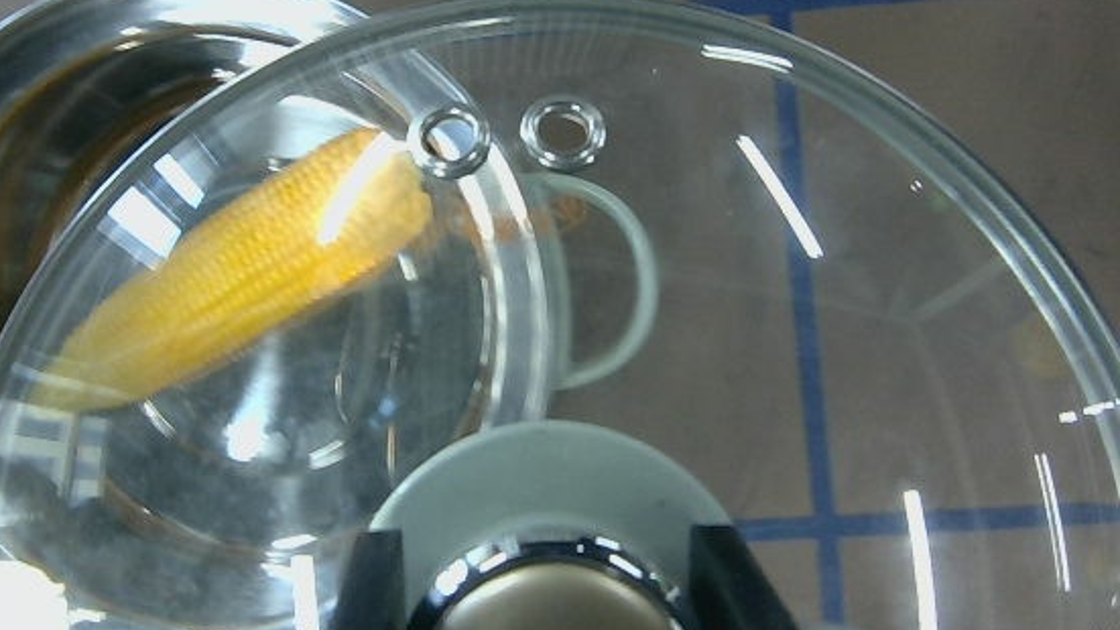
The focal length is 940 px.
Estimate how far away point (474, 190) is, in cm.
23.9
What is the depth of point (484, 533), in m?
0.153
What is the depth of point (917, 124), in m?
0.212
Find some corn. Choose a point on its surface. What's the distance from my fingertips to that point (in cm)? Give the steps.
Where the fingertips would meet: at (545, 578), depth ≈ 16.0 cm
Corn: at (332, 220), depth ≈ 23.9 cm
Ahead = object depth - fingertip depth = 23.9 - 16.0 = 7.9 cm
Right of the fingertips ≈ -4.9 cm
Down from the fingertips ≈ -6.1 cm
Straight-line distance = √(ahead² + right² + down²) = √(7.9² + (-4.9)² + (-6.1)²) = 11.1 cm
